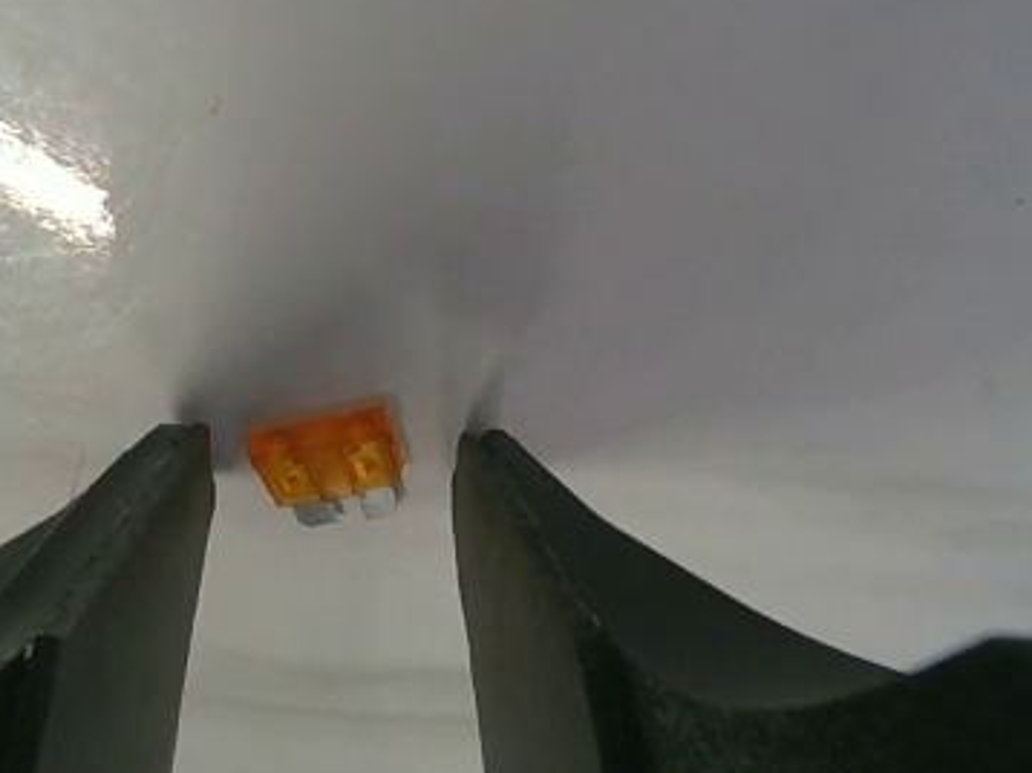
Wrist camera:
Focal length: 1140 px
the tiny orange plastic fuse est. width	2 cm
